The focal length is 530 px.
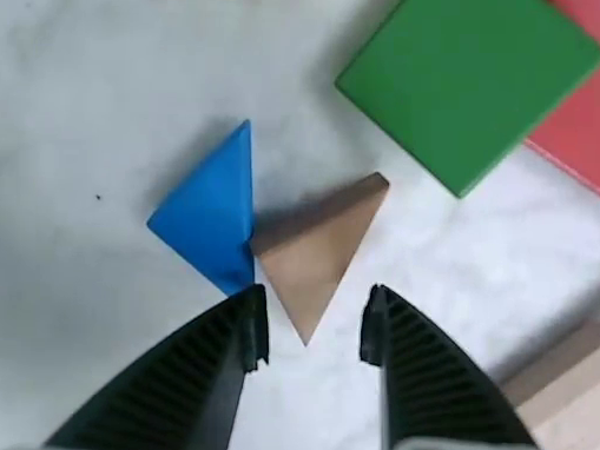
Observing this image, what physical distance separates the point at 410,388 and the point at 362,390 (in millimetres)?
76

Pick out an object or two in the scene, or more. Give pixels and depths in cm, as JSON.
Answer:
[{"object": "green square", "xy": [468, 66], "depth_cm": 11.6}, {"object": "small blue triangle", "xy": [213, 216], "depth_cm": 13.5}, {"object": "small tan triangle", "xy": [316, 255], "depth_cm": 13.4}]

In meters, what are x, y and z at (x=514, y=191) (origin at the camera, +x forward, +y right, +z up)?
(0.140, 0.055, 0.009)

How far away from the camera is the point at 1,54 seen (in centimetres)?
12.6

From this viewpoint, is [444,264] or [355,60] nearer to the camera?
[355,60]

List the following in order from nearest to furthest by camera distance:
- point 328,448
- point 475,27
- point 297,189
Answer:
point 475,27
point 297,189
point 328,448

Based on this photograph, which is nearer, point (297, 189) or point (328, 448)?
point (297, 189)

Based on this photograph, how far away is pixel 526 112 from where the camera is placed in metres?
0.118

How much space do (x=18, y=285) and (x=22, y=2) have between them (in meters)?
0.078

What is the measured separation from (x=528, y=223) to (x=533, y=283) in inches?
0.73

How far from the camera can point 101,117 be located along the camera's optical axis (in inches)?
5.21

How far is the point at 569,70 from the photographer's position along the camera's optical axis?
0.114 metres

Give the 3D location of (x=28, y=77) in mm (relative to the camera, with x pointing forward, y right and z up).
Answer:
(128, -66, 36)

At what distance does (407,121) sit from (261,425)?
0.109 metres

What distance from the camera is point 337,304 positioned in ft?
0.508

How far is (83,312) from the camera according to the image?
0.157 meters

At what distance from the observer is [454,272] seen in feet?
0.492

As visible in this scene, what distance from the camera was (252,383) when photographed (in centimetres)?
16.7
